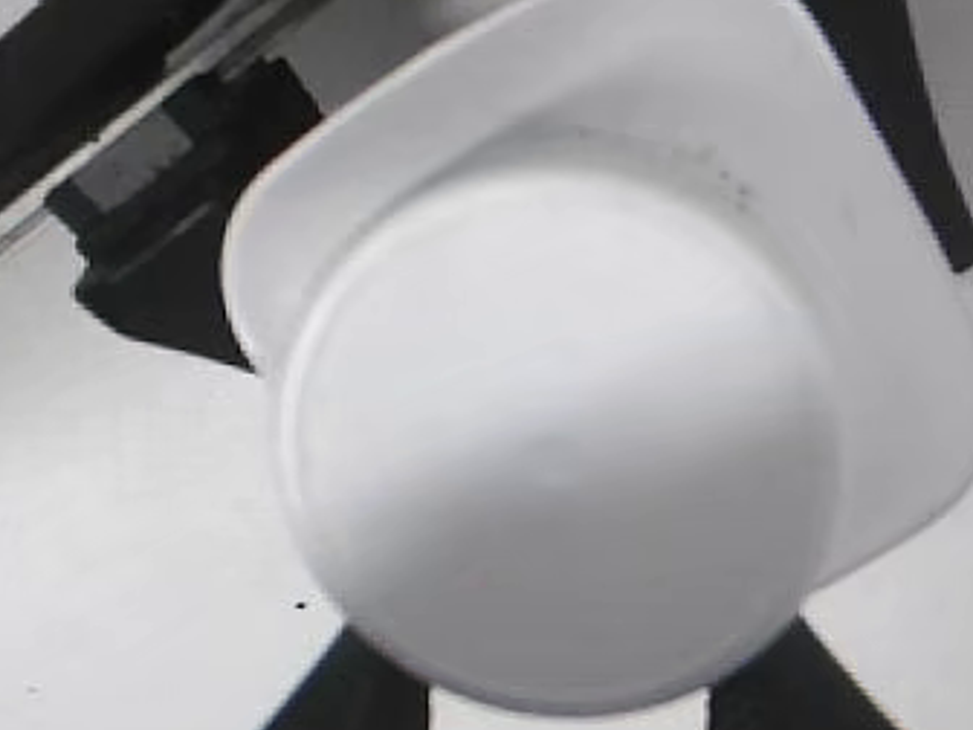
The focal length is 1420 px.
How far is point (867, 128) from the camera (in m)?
0.118
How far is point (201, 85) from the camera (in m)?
0.159
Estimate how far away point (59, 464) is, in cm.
23.8
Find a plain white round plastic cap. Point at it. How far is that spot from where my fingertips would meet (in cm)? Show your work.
Where the fingertips would meet: at (572, 692), depth ≈ 12.1 cm
Plain white round plastic cap: at (563, 441), depth ≈ 9.5 cm
Ahead = object depth - fingertip depth = 9.5 - 12.1 = -2.6 cm
Right of the fingertips ≈ 0.0 cm
Down from the fingertips ≈ -2.2 cm
Total distance = sqrt(ahead^2 + right^2 + down^2) = sqrt((-2.6)^2 + 0.0^2 + (-2.2)^2) = 3.4 cm
